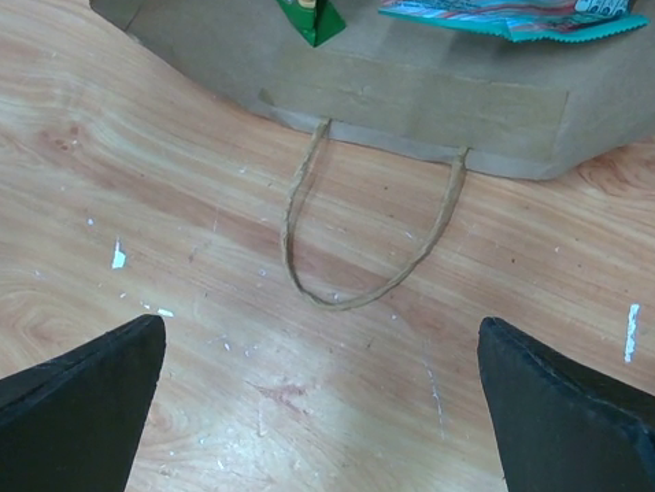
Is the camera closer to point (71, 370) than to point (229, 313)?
yes
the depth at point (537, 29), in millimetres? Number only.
245
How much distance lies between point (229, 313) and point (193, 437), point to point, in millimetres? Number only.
61
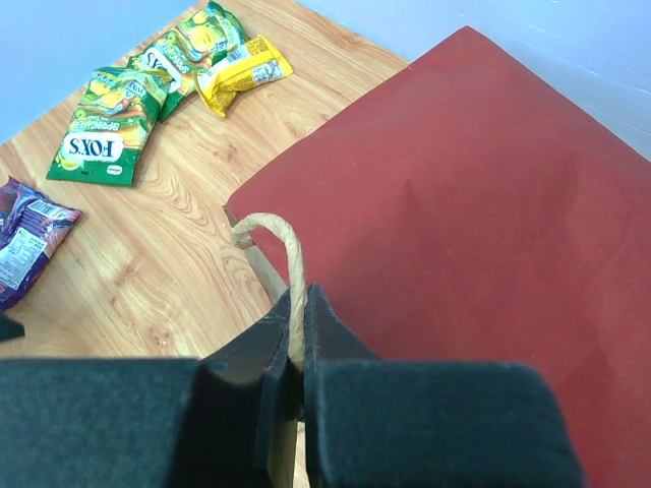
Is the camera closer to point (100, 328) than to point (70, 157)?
yes
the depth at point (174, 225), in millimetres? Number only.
444
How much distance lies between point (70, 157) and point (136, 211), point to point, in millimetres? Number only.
133
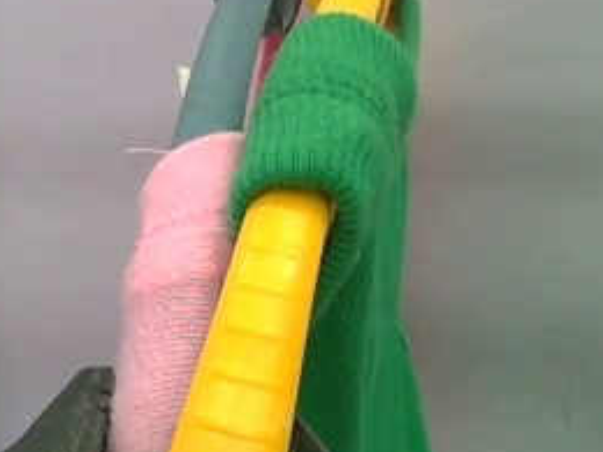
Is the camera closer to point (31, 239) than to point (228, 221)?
no
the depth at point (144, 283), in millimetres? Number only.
121
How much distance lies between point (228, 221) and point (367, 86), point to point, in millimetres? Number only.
30
